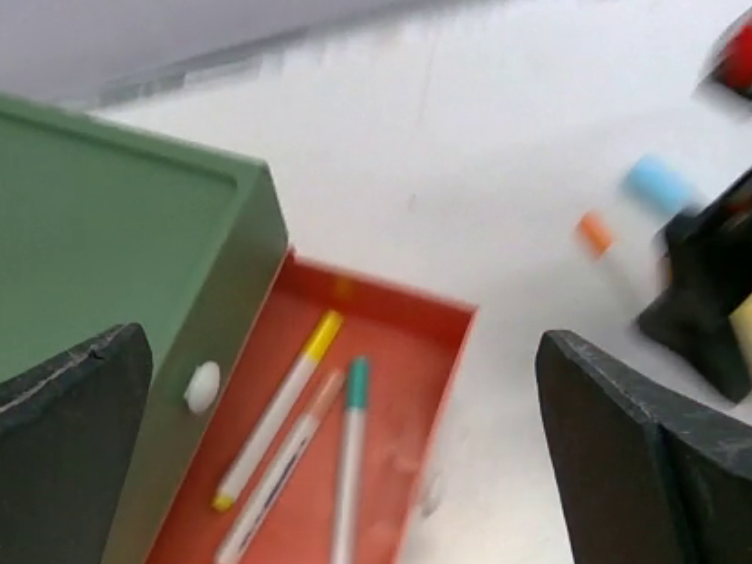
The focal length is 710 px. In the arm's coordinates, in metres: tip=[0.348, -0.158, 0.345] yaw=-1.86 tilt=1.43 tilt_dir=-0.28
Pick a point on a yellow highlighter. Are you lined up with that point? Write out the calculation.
Yellow highlighter: pixel (325, 334)
Spot straight below the gripper: (369, 552)
Gap right in the image ≈ -0.025 m
Gap up in the image ≈ 0.116 m
Image right, in the arm's axes = (cos(yaw), sin(yaw)) = (cos(-1.86), sin(-1.86)) = (-0.285, -0.958)
Image up, in the arm's axes = (-sin(yaw), cos(yaw)) = (0.958, -0.285)
Move = gap right × image right + gap up × image up = -0.025 × (-0.285, -0.958) + 0.116 × (0.958, -0.285) = (0.118, -0.009) m
Target = tip + move = (0.348, -0.158) + (0.118, -0.009) = (0.466, -0.167) m
Distance to move = √(0.118² + (-0.009)²) = 0.118 m
Lined up (within 0.02 m)? 0.118 ≥ 0.02, so no
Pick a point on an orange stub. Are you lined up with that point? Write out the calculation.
Orange stub: pixel (593, 231)
Spot straight below the gripper: (369, 552)
Gap right in the image ≈ 0.165 m
Gap up in the image ≈ 0.235 m
Image right, in the arm's axes = (cos(yaw), sin(yaw)) = (cos(-1.86), sin(-1.86)) = (-0.285, -0.958)
Image up, in the arm's axes = (-sin(yaw), cos(yaw)) = (0.958, -0.285)
Move = gap right × image right + gap up × image up = 0.165 × (-0.285, -0.958) + 0.235 × (0.958, -0.285) = (0.178, -0.225) m
Target = tip + move = (0.348, -0.158) + (0.178, -0.225) = (0.526, -0.383) m
Distance to move = √(0.178² + (-0.225)²) = 0.287 m
Lined up (within 0.02 m)? 0.287 ≥ 0.02, so no
